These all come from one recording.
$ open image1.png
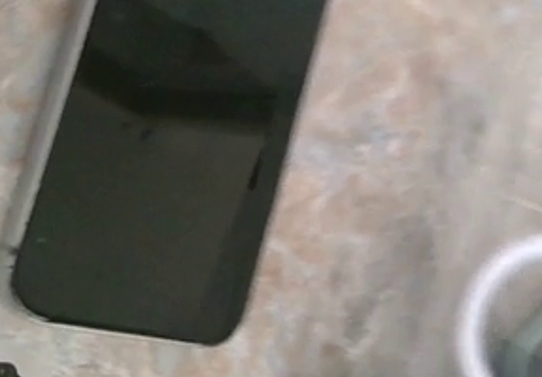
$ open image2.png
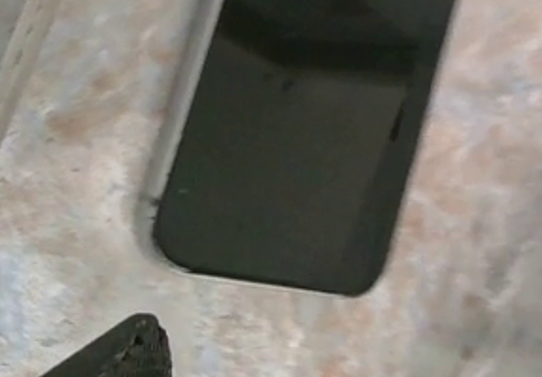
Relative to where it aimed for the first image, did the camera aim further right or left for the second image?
Left.
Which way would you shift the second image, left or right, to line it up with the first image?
Left.
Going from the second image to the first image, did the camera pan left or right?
Right.
